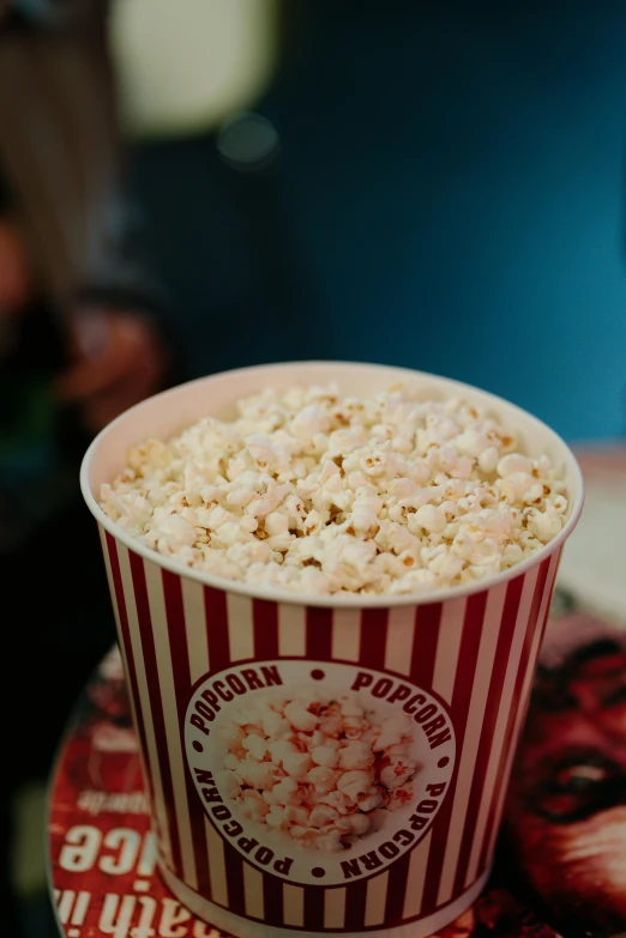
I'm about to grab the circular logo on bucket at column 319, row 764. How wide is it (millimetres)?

92 mm

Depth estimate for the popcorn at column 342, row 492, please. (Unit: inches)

18.7 in

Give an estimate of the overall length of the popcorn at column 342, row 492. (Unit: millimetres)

169 mm

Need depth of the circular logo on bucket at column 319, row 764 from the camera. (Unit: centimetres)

44.4 cm

